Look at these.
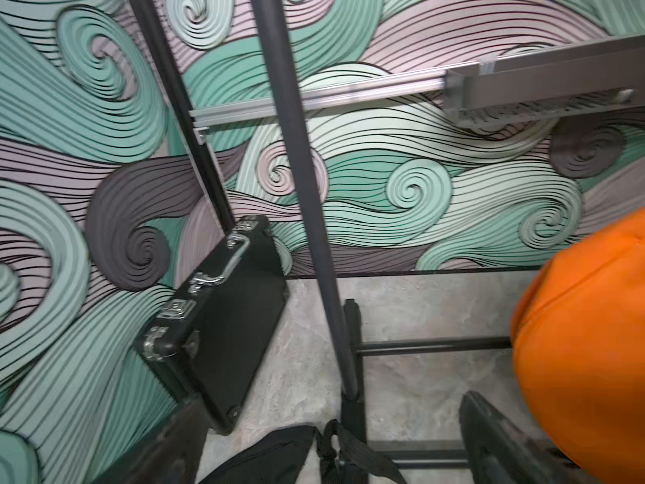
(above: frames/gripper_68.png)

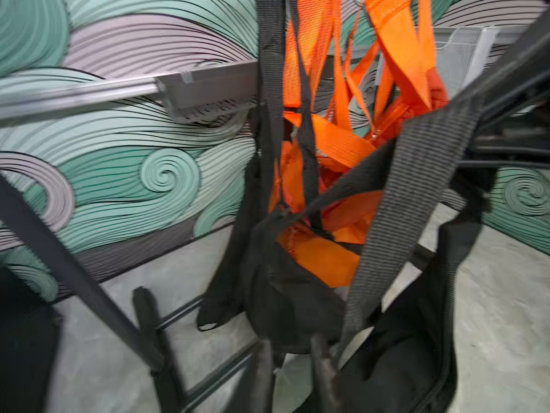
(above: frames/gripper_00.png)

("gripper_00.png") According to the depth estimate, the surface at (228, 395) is 0.069 m from the camera.
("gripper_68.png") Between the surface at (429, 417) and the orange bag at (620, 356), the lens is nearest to the orange bag at (620, 356).
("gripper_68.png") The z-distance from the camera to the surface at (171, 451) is 0.073 m.
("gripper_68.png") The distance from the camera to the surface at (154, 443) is 0.069 m.
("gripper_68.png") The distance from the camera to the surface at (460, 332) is 0.497 m.
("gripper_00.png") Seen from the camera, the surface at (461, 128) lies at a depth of 0.078 m.
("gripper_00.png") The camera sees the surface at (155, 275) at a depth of 0.599 m.
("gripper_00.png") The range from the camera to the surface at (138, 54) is 0.480 m.
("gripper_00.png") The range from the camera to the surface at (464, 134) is 0.078 m.
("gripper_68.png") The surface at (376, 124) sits 0.532 m from the camera.
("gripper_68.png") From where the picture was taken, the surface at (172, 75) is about 0.515 m away.
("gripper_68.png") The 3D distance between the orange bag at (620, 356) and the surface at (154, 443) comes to 0.361 m.
